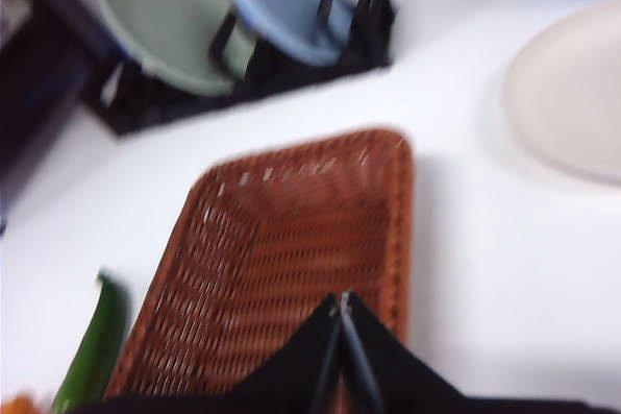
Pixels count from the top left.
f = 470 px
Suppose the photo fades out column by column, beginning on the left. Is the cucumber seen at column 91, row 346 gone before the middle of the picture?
yes

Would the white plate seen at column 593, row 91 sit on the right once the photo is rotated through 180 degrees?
no

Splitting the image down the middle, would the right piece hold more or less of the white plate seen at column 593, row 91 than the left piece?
more

